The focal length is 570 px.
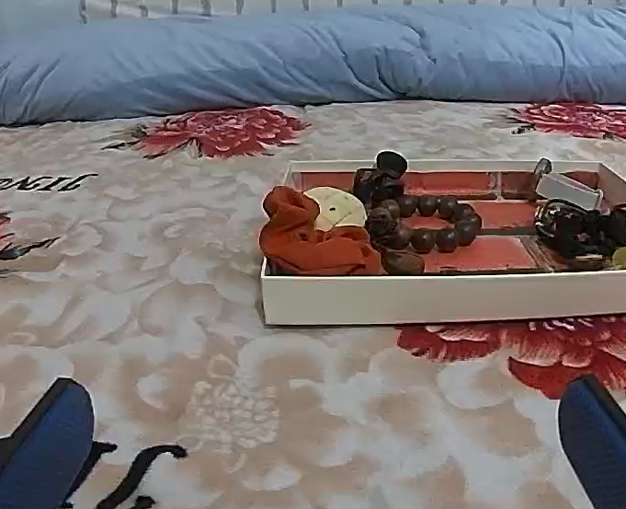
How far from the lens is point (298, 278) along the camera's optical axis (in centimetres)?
34.6

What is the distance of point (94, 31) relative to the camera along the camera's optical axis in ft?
3.251

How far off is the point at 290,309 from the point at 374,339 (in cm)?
5.6

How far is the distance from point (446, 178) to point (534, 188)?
0.299 feet

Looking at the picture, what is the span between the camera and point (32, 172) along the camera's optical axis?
691 mm

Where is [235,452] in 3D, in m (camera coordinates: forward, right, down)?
(0.268, -0.038, 0.098)

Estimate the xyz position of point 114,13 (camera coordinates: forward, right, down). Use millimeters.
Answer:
(1279, -504, -600)

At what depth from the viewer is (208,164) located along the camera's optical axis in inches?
26.56

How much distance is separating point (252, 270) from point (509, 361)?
20.1cm

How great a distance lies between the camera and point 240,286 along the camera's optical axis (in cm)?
40.7

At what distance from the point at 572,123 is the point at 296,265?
0.625 metres

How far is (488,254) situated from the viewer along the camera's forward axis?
435mm

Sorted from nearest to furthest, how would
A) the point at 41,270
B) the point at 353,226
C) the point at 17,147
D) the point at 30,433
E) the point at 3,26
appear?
the point at 30,433 → the point at 353,226 → the point at 41,270 → the point at 17,147 → the point at 3,26

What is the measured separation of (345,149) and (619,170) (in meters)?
0.341

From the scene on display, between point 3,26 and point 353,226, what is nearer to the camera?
point 353,226

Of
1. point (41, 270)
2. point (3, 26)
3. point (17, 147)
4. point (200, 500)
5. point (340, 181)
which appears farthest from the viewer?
point (3, 26)

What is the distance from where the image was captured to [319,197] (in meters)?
0.441

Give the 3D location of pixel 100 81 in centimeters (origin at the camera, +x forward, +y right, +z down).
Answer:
(92.0, -37.6, -30.0)

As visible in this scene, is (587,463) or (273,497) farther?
(273,497)

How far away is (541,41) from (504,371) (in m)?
0.799

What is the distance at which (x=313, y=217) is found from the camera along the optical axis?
1.260 feet

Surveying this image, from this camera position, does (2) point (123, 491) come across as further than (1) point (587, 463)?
Yes

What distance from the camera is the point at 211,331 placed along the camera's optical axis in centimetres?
35.9
